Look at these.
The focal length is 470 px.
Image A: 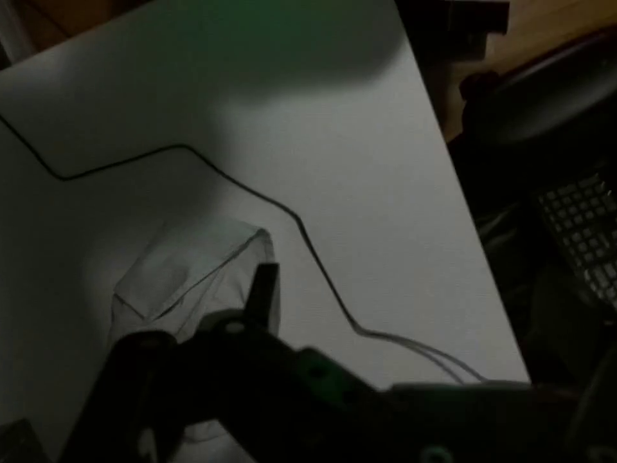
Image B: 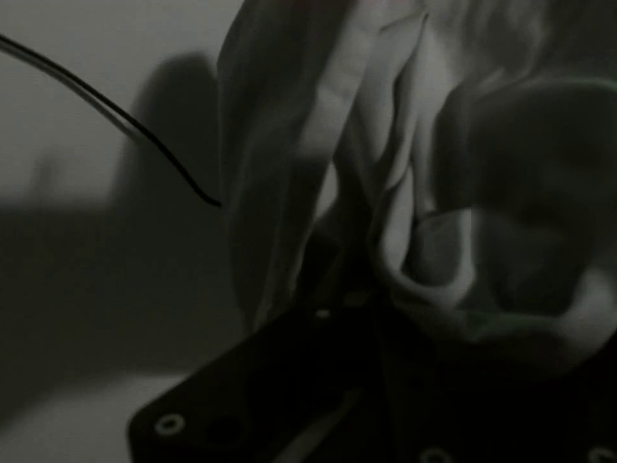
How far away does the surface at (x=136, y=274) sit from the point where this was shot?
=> approximately 34.6 centimeters
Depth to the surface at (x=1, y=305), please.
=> approximately 33.8 centimeters
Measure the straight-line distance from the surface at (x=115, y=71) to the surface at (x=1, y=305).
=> approximately 18.7 centimeters
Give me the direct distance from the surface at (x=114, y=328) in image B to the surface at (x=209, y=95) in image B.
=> approximately 19.4 centimeters
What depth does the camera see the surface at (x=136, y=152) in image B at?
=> approximately 31.0 centimeters
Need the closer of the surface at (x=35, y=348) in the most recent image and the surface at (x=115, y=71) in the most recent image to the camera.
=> the surface at (x=115, y=71) in the most recent image
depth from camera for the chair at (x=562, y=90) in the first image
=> approximately 68.7 centimeters
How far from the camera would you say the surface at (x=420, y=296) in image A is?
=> approximately 59.9 centimeters
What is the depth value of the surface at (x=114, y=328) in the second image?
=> approximately 36.5 centimeters
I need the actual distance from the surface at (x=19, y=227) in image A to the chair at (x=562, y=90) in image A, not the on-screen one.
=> approximately 78.1 centimeters
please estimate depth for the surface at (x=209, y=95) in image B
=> approximately 29.9 centimeters
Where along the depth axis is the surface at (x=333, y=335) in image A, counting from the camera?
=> approximately 61.6 centimeters
